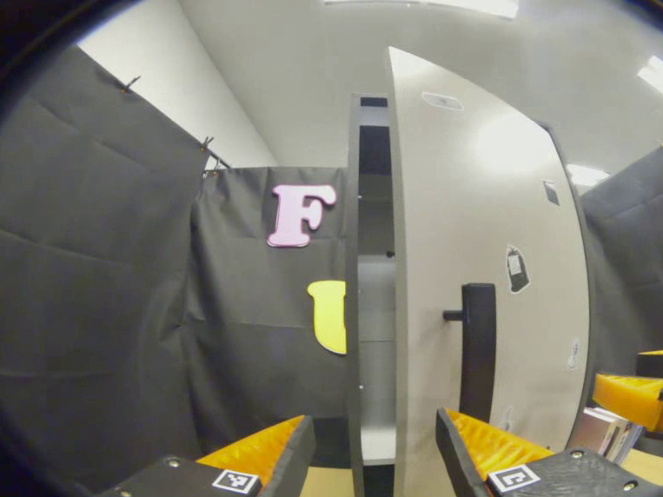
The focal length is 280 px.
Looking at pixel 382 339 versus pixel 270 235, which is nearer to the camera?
pixel 382 339

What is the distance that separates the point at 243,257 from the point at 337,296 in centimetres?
42.9

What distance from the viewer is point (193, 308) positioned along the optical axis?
0.99m

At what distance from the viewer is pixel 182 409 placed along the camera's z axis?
2.476ft

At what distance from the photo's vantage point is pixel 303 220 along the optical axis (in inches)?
48.07

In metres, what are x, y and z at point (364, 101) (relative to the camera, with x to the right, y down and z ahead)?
(0.052, -0.316, 0.454)

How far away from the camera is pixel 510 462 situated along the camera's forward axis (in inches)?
2.26

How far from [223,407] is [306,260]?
2.456 feet

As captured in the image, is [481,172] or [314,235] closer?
[481,172]

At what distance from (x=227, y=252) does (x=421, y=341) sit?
3.568ft

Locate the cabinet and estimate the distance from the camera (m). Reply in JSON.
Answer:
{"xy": [367, 320], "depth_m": 0.599}

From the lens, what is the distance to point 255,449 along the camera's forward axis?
90 millimetres

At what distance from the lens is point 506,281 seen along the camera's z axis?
18.0 cm

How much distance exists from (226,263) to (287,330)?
1.314ft

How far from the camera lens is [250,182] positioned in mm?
1322

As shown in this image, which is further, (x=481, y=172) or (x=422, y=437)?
(x=481, y=172)

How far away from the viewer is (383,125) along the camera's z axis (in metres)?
0.45

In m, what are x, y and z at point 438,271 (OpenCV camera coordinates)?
(0.068, 0.016, 0.167)
